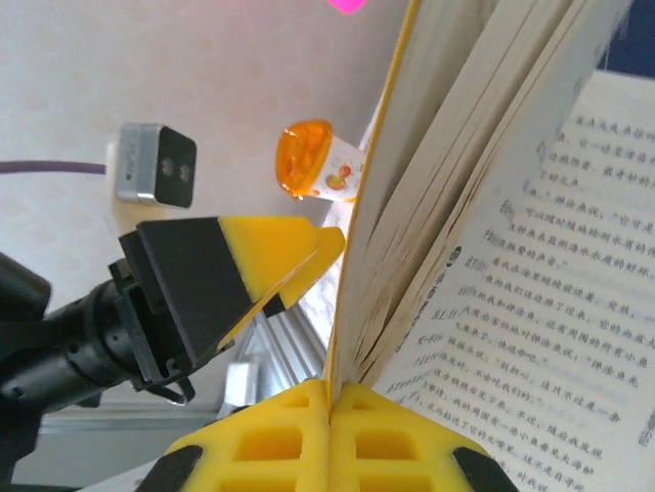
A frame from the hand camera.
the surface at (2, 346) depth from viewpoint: 7.6 inches.
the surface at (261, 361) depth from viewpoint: 26.3 inches.
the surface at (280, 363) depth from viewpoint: 24.3 inches.
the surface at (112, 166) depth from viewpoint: 8.4 inches.
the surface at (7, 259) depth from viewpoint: 7.9 inches.
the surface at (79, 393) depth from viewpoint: 8.7 inches.
